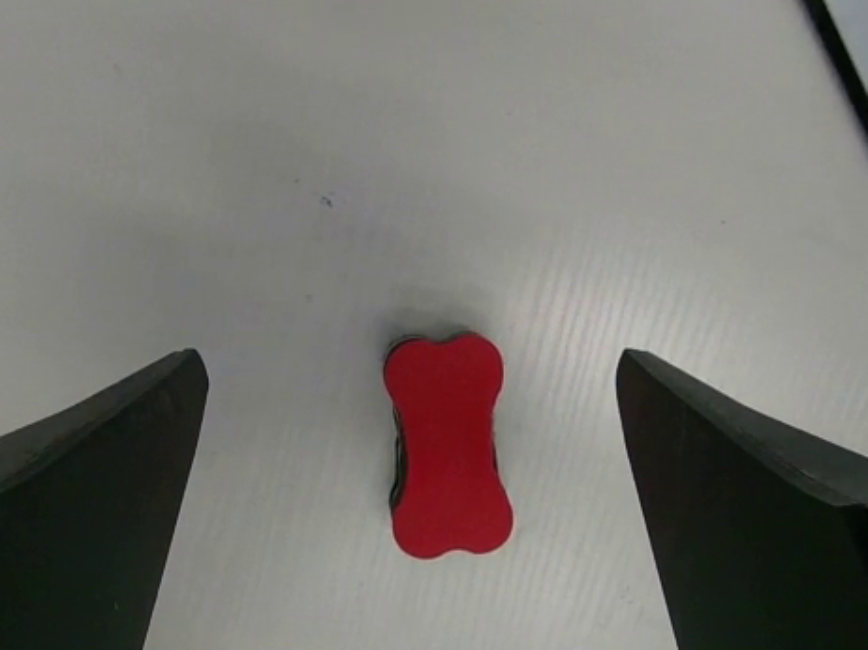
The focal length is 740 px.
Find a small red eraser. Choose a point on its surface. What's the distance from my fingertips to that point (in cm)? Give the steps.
Where the fingertips would meet: pixel (408, 367), depth ≈ 14.9 cm
Small red eraser: pixel (444, 384), depth ≈ 24.0 cm
Ahead = object depth - fingertip depth = 24.0 - 14.9 = 9.1 cm
Right of the fingertips ≈ 1.0 cm
Down from the fingertips ≈ 1.6 cm
Total distance = √(ahead² + right² + down²) = √(9.1² + 1.0² + 1.6²) = 9.3 cm
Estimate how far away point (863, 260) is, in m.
0.255
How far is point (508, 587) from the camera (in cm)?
26.0
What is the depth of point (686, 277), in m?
0.254
